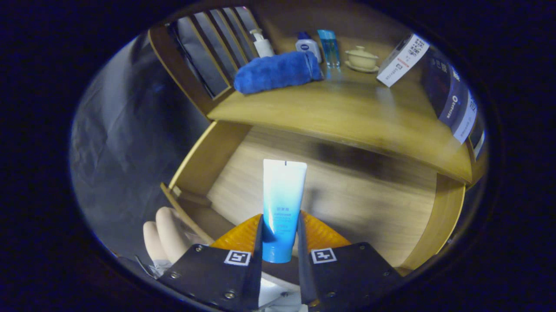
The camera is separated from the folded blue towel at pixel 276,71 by 0.160 metres.
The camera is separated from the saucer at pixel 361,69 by 0.171 metres.
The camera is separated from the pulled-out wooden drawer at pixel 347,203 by 0.183 metres.
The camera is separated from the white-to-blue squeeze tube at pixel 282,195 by 0.117 metres.
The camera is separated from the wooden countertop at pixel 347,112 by 0.133 metres.
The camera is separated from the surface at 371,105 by 0.131 metres.
